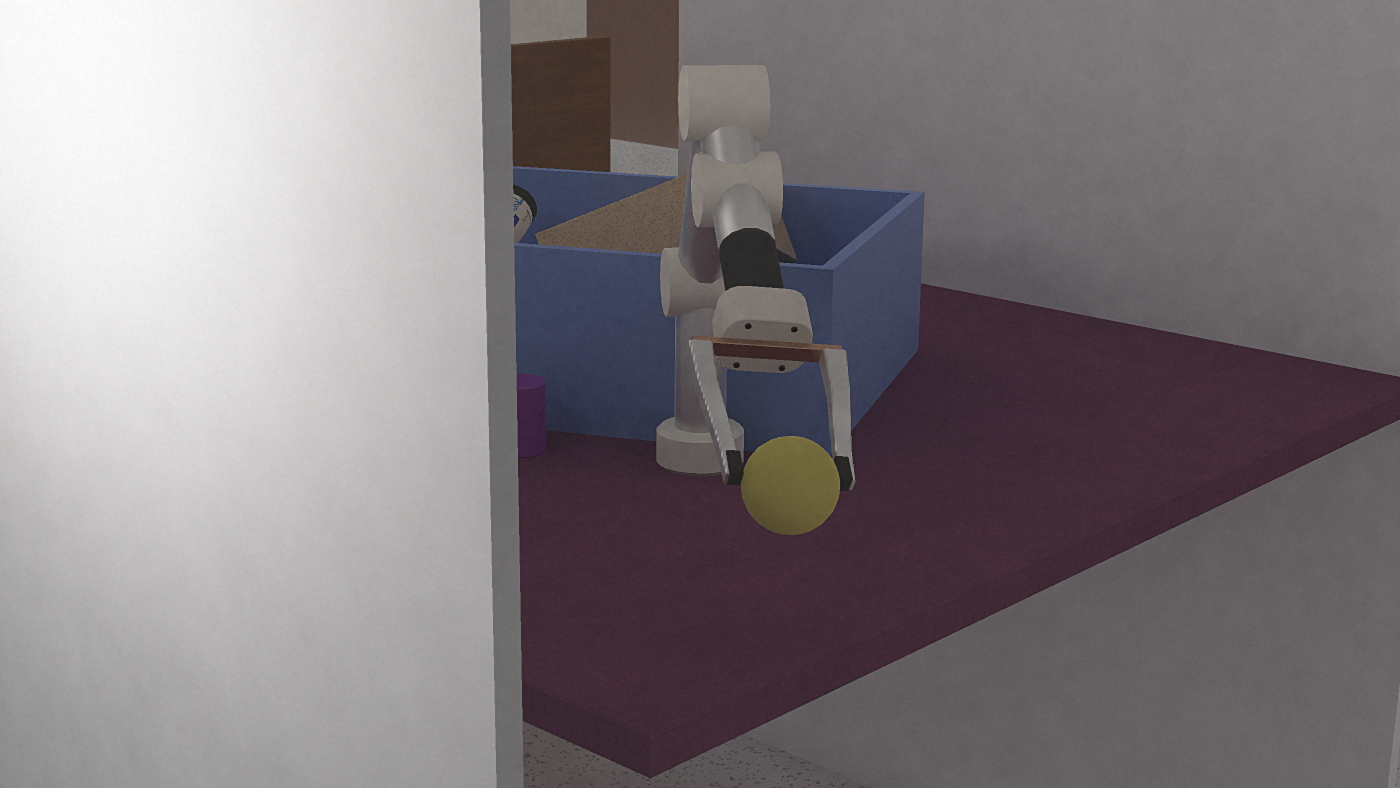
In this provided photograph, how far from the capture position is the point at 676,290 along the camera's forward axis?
1626mm

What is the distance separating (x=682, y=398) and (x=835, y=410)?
0.319 meters

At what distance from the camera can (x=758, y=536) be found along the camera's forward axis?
1529mm

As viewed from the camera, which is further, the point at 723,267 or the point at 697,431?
the point at 697,431

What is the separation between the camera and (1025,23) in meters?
2.220

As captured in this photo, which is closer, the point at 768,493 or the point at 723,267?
the point at 768,493

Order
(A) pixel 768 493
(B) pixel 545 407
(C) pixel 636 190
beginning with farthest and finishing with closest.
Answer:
(C) pixel 636 190, (B) pixel 545 407, (A) pixel 768 493

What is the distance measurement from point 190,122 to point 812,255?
3.313ft

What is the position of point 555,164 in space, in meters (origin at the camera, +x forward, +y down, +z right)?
(2.675, -0.313, -0.197)

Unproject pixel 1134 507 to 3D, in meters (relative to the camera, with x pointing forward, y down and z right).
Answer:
(1.603, 0.093, 0.356)

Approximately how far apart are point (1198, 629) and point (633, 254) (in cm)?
88.8

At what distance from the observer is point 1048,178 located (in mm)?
2240

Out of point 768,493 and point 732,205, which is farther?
point 732,205

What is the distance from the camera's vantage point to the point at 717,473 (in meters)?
1.670

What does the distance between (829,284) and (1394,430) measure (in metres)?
0.704

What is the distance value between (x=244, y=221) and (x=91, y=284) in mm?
190

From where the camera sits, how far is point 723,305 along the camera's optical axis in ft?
4.621

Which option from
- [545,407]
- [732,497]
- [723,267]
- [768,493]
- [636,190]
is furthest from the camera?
[636,190]

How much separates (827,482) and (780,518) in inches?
1.54

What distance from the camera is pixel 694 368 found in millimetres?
1374

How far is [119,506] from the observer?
4.304 ft

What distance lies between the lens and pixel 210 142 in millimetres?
1153

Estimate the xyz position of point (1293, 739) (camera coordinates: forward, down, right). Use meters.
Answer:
(2.166, 0.382, 0.656)
